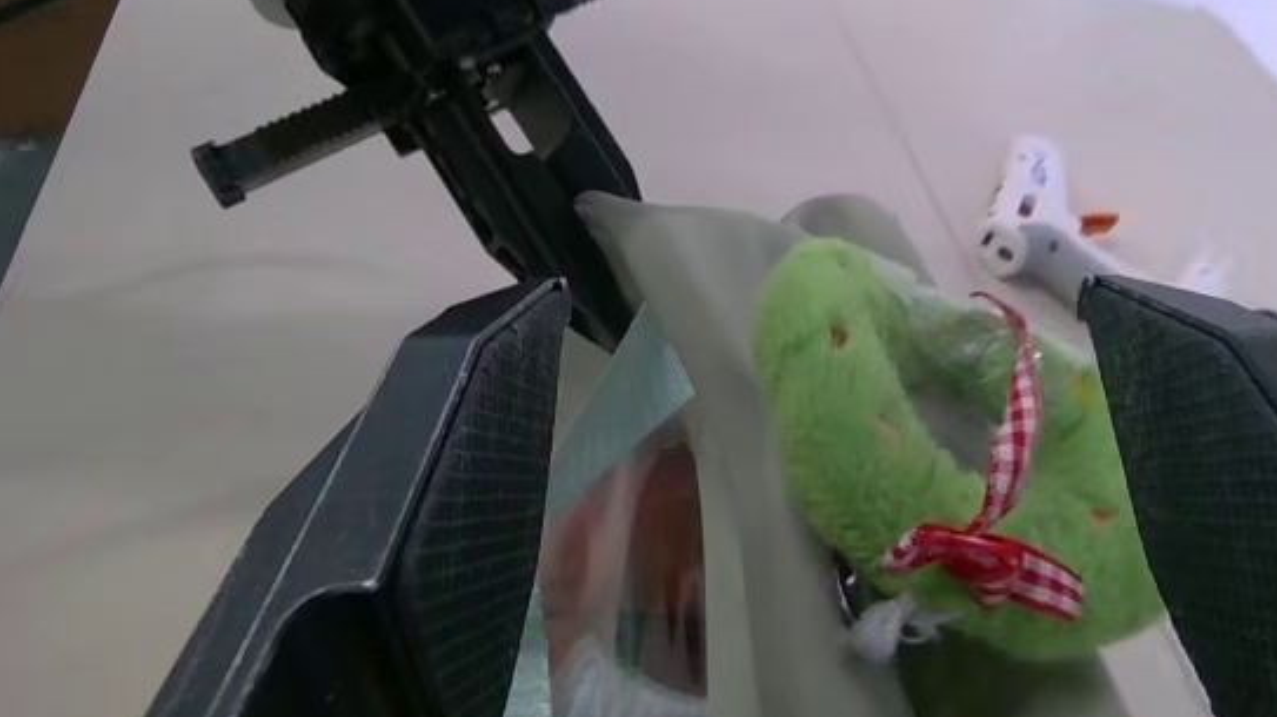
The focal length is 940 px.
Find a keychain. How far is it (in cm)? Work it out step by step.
Position in the image: (932, 476)
Opposite edges: (898, 263), (1004, 654)
Span in the image = sqrt((1004 - 898)**2 + (654 - 263)**2) = 405 px
True span ~ 6.3 cm
Distance = focal length * true span / span in the image = 940 * 6.3 / 405 = 14.6 cm
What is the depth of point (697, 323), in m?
0.159
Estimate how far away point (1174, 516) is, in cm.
8.2
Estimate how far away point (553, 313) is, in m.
0.100
